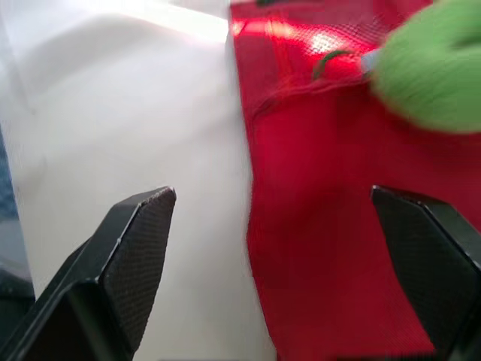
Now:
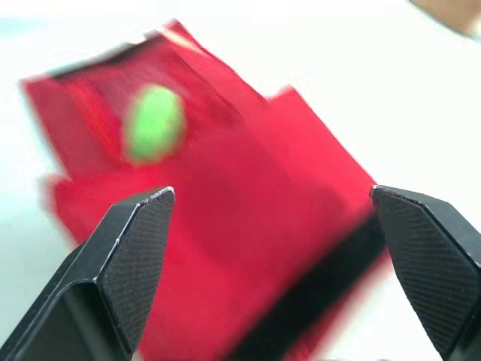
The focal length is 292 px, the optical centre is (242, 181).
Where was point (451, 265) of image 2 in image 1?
on the gripper
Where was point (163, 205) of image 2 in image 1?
on the gripper
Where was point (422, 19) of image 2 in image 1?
out of view
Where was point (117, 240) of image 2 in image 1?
on the gripper
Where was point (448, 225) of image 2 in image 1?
on the gripper
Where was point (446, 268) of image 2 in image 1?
on the gripper
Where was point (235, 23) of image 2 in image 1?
out of view
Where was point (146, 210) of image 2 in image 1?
on the gripper
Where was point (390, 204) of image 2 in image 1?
on the gripper
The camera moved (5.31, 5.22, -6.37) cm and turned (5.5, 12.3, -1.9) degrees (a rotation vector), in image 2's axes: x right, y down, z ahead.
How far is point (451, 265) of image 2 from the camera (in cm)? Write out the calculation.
Match in image 1: it moves with the camera, so can't triangulate
Depth ≈ 6.2 cm
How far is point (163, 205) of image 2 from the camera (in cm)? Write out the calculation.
Match in image 1: it moves with the camera, so can't triangulate
Depth ≈ 9.2 cm
